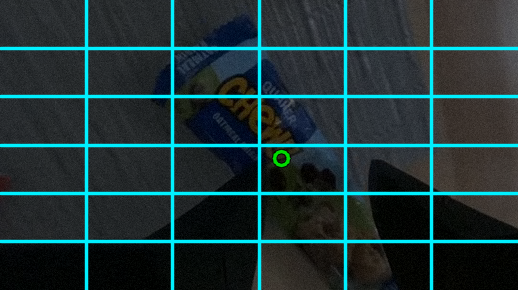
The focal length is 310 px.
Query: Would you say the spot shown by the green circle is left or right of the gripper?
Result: left
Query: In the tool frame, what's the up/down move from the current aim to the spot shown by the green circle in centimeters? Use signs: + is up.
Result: +0.7
